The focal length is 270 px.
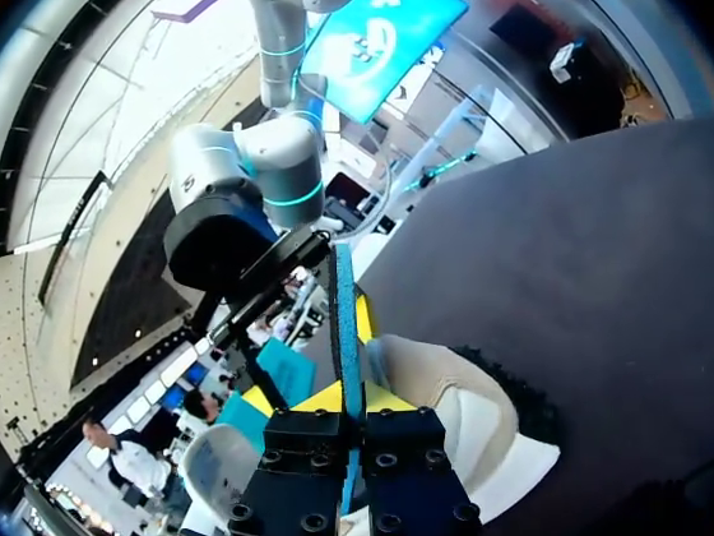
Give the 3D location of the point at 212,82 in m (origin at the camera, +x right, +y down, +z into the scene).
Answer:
(-2.926, -3.839, 3.957)

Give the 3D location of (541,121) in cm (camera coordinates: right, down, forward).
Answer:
(119.7, -96.7, 126.3)

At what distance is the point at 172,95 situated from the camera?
140.19 inches

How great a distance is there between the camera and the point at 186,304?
6545 millimetres

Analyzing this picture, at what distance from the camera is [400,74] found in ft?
3.98

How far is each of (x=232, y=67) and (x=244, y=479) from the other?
20.600 ft

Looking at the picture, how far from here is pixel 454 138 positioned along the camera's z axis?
3420 mm

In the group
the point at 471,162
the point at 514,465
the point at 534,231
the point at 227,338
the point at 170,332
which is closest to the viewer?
the point at 514,465

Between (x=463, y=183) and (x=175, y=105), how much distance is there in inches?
233.81

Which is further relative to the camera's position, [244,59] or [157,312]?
[157,312]

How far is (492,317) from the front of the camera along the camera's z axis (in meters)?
0.23

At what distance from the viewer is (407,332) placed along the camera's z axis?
378mm

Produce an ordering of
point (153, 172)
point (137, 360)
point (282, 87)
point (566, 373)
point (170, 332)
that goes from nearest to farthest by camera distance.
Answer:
point (566, 373), point (282, 87), point (153, 172), point (137, 360), point (170, 332)

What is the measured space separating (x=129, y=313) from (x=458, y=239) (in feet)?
24.68

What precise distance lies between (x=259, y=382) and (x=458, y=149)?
13.958ft

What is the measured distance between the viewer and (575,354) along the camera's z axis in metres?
0.13

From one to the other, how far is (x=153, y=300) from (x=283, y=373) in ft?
23.63

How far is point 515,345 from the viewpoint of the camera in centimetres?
18.6

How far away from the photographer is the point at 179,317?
20.970 feet

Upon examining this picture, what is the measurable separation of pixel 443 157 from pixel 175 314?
7.64m

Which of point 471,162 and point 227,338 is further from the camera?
point 471,162

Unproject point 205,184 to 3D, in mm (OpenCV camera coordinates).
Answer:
(-147, -83, 226)

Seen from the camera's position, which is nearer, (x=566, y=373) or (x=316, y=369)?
(x=566, y=373)
